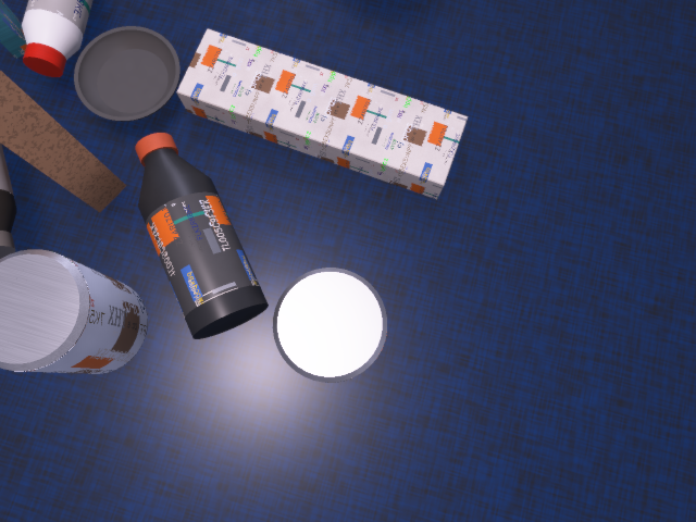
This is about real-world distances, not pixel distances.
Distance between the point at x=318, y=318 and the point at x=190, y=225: 11 centimeters
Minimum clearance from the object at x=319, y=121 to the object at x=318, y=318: 9 centimeters
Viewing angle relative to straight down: 13°
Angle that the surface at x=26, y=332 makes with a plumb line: 90°
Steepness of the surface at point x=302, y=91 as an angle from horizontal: 0°
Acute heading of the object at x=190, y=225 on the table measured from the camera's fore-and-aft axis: 28°
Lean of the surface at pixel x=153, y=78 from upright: 90°
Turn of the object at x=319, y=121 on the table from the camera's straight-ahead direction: 72°
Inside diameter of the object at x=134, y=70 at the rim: 8 centimeters
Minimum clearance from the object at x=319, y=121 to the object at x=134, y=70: 1 centimeter
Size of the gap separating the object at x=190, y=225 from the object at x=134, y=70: 3 centimeters
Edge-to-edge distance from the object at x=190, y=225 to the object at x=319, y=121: 4 centimeters
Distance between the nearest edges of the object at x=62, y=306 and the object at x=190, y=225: 3 centimeters
